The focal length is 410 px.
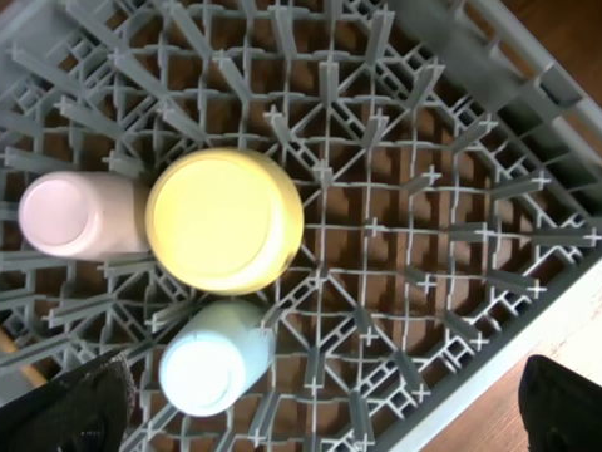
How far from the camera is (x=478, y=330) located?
324 millimetres

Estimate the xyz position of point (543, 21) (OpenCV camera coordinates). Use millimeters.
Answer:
(227, -190, 364)

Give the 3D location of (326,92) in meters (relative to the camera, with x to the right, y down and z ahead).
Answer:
(0.021, -0.107, 0.324)

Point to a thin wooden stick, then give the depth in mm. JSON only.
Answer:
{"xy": [0, 337], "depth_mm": 375}

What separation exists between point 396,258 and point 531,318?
4.91 inches

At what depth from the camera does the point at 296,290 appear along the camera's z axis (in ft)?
1.18

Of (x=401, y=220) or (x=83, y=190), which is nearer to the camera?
(x=83, y=190)

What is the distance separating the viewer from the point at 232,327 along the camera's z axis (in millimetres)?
286

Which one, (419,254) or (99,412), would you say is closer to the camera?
(99,412)

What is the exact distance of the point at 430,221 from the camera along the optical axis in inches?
14.29

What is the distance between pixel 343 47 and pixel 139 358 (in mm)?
333

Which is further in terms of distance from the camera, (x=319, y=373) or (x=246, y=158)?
(x=319, y=373)

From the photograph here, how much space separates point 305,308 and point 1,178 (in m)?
0.30

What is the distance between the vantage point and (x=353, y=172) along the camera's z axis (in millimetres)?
366

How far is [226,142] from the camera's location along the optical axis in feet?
1.21

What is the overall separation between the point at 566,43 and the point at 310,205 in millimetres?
283

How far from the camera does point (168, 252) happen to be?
28.7cm

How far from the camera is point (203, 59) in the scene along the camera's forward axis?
36.4 centimetres
